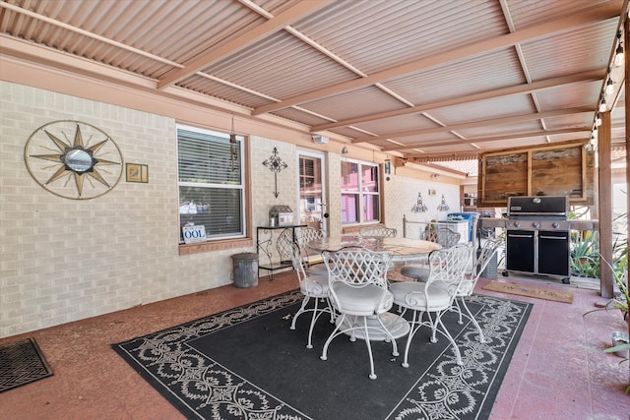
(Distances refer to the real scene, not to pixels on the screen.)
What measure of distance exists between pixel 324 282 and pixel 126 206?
8.73ft

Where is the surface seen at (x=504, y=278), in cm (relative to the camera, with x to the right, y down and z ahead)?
(318, 116, 522)

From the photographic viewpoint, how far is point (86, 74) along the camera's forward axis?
3.44m

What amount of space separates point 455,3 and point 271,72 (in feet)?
6.68

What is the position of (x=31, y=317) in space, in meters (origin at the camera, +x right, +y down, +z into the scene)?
(-2.89, 1.10, 3.18)

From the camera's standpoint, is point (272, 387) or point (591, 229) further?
point (591, 229)

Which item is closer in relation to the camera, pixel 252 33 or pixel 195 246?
pixel 252 33

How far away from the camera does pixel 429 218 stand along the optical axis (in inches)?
455

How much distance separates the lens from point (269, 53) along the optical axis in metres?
3.23

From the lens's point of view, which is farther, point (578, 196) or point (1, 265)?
point (578, 196)

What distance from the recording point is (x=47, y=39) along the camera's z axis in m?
2.92

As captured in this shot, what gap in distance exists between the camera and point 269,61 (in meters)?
3.40

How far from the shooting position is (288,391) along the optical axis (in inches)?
83.5

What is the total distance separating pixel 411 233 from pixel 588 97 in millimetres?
5960

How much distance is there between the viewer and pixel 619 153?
7559 mm

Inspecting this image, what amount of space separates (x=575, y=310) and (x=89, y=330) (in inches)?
211

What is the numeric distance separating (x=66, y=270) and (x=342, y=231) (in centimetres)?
502

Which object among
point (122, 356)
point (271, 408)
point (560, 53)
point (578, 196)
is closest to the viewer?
point (271, 408)

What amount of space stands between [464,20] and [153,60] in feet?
10.1

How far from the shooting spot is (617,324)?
3.22 m

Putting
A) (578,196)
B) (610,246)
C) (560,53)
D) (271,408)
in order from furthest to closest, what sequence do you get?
(578,196)
(610,246)
(560,53)
(271,408)

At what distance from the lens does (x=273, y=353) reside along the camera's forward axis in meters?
2.68

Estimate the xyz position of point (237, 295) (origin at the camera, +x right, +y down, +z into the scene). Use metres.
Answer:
(-1.09, 1.21, 4.39)
